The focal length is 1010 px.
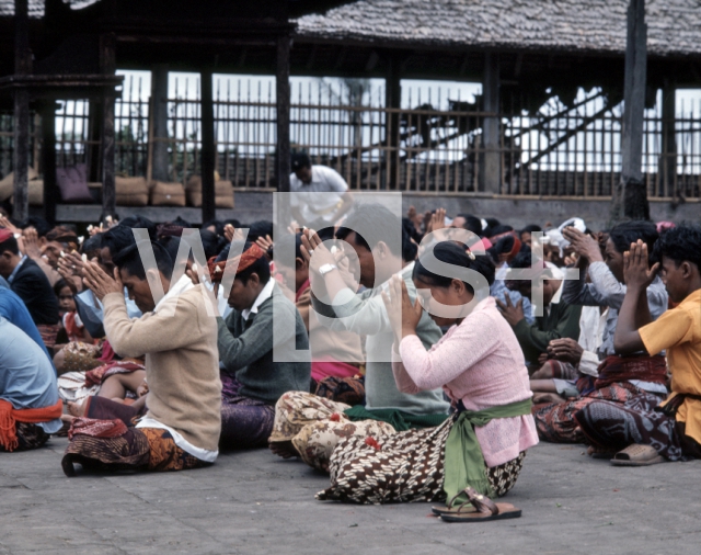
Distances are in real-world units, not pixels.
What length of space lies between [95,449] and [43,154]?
8455 mm

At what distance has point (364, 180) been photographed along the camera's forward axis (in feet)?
50.2

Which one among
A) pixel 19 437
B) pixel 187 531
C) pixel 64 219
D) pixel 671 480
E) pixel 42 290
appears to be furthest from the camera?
pixel 64 219

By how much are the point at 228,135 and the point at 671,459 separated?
392 inches

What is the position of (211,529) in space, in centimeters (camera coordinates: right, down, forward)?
(-59, 108, 434)

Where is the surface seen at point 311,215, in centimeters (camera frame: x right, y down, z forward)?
(-46, -72, 1185)

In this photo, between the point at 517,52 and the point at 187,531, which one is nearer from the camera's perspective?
the point at 187,531

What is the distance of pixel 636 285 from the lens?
5.79 m

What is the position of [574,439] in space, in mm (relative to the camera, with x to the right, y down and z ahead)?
(1473, 1063, 6656)

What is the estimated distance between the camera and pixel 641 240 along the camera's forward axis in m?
5.76

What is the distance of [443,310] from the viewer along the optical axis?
4.85 meters

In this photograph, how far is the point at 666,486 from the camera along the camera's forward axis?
17.1 ft

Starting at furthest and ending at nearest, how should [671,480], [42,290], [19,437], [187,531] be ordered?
1. [42,290]
2. [19,437]
3. [671,480]
4. [187,531]

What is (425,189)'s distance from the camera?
15.4 m

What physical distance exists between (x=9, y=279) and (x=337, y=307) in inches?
148

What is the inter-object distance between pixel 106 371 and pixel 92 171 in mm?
7412

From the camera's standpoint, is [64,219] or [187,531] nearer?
[187,531]

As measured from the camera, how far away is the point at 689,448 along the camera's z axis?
5.87 m

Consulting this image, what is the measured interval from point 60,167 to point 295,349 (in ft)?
28.1

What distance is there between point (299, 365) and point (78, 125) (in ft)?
29.4

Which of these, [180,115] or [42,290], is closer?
[42,290]

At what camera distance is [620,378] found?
645 cm

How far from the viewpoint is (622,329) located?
5.88 m
